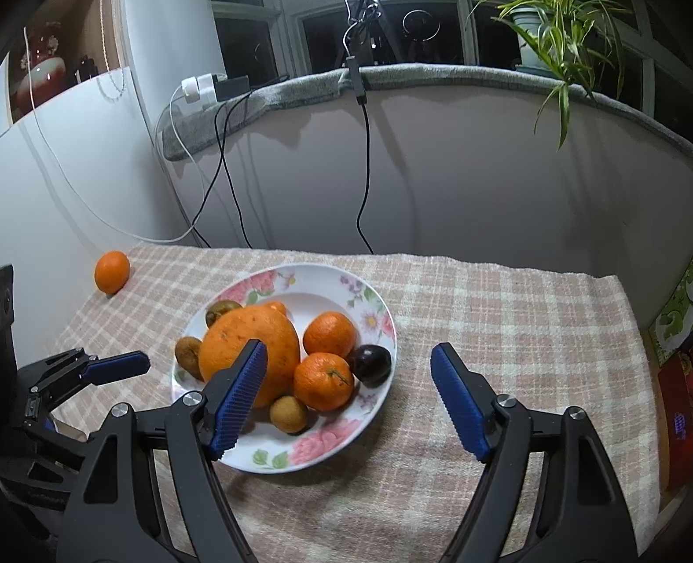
point (240, 466) depth (from camera) ... 0.121 meters
point (557, 412) depth estimate ... 0.131 meters
estimated depth of point (164, 283) ... 0.318 meters
point (455, 100) depth (from camera) ... 0.260 meters
